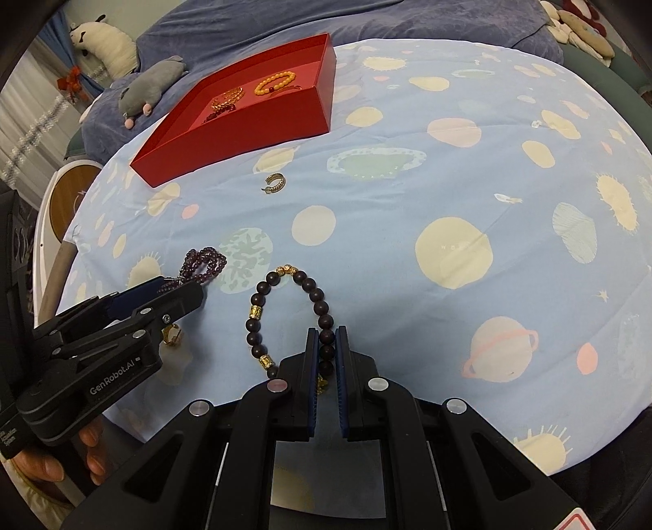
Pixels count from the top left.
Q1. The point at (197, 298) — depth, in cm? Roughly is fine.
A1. 15

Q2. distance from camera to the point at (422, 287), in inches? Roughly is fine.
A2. 5

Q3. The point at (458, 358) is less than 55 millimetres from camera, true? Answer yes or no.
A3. No.

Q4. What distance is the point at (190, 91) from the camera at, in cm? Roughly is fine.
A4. 29

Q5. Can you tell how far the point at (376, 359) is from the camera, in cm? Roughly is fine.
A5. 12

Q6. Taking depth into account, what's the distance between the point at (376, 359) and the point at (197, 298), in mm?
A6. 116

